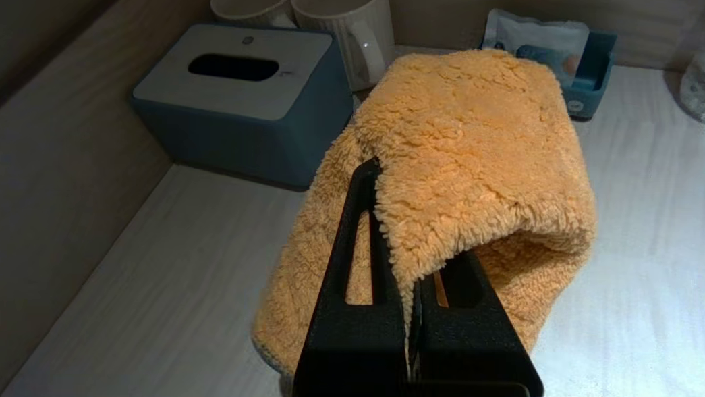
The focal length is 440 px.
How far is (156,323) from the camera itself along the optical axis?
13.81 inches

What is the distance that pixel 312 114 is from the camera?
1.171ft

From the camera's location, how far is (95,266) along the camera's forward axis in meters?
0.394

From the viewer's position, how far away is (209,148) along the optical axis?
0.396 metres

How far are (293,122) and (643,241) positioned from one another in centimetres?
27.1

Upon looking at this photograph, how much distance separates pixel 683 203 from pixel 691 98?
102 millimetres

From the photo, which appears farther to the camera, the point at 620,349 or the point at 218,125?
the point at 218,125

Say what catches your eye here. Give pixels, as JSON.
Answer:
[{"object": "cloth", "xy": [480, 145]}]

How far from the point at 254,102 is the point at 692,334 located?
0.338 m

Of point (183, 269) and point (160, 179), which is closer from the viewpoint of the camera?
point (183, 269)

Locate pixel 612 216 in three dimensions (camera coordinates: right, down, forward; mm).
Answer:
(197, 13, 329)

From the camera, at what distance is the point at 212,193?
16.44 inches

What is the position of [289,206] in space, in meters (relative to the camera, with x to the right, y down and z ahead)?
(-0.056, 0.007, 0.390)

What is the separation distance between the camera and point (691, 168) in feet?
1.113

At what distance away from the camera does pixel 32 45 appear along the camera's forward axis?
1.041ft

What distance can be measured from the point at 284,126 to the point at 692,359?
1.007ft

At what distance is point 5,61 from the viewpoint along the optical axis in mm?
304

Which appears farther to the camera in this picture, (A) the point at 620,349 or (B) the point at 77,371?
(B) the point at 77,371
